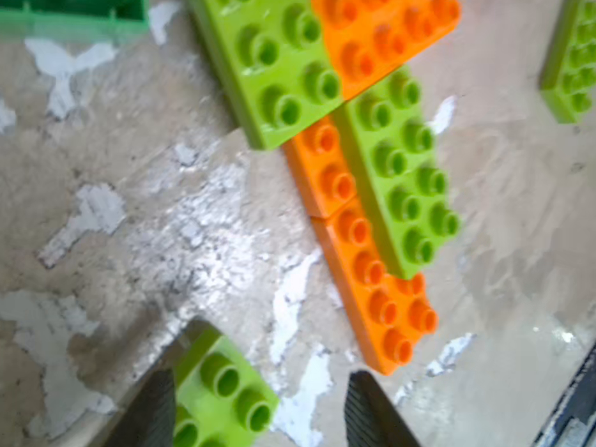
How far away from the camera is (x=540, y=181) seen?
9.78 inches

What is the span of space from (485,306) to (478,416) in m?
0.050

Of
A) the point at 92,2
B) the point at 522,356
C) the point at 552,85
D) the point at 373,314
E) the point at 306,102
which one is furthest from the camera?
the point at 522,356

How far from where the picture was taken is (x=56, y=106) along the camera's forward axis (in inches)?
3.89

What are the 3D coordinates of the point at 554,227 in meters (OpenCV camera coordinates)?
(0.147, 0.000, 0.264)

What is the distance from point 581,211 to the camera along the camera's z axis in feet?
0.926

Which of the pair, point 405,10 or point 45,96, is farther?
point 405,10

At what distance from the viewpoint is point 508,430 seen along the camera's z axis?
0.252 m

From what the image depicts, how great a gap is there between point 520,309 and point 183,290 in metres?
0.195

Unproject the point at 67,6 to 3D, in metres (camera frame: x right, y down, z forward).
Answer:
(-0.050, -0.044, 0.084)

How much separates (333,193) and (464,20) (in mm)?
114

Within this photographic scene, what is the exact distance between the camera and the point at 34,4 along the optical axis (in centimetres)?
8.1

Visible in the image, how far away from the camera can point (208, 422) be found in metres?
0.126

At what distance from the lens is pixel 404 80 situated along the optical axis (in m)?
0.141

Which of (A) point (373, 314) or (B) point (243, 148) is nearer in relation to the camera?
(B) point (243, 148)

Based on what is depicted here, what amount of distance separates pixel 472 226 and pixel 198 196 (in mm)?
141

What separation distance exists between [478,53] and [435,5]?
63 millimetres

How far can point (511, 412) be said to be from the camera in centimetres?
25.3

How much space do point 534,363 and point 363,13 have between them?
21.8 centimetres

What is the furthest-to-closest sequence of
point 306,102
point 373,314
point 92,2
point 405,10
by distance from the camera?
1. point 373,314
2. point 405,10
3. point 306,102
4. point 92,2

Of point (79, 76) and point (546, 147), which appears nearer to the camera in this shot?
point (79, 76)

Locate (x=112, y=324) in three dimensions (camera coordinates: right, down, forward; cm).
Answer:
(-5.0, 2.5, 11.6)

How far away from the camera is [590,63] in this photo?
0.811 ft
